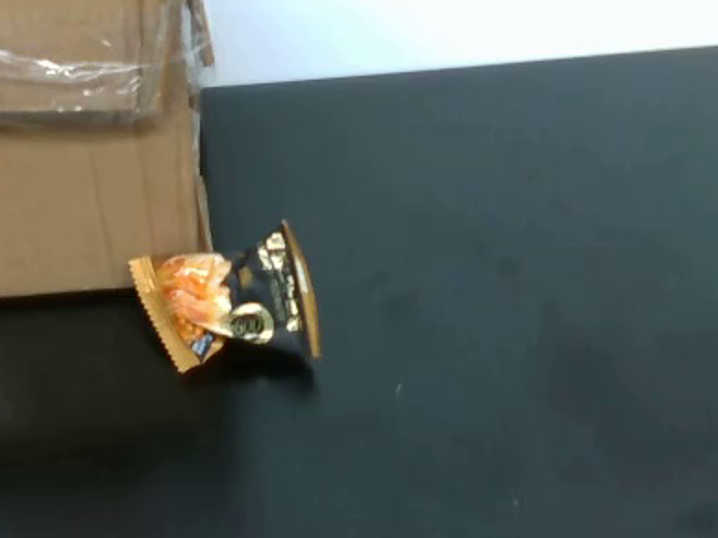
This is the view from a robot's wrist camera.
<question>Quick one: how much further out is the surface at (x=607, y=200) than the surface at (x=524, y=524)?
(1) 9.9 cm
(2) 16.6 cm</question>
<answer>(2) 16.6 cm</answer>
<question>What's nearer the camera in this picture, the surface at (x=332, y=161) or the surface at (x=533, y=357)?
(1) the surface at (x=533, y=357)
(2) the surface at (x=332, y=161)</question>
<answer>(1) the surface at (x=533, y=357)</answer>
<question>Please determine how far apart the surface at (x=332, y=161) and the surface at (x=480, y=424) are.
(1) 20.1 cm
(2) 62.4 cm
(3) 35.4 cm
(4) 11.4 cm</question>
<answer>(1) 20.1 cm</answer>
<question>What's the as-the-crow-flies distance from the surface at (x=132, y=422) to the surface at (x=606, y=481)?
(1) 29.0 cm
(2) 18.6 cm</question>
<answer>(2) 18.6 cm</answer>
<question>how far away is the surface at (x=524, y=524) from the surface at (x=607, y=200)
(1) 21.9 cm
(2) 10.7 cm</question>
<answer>(1) 21.9 cm</answer>
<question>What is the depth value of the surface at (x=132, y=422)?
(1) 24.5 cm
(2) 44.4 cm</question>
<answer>(2) 44.4 cm</answer>
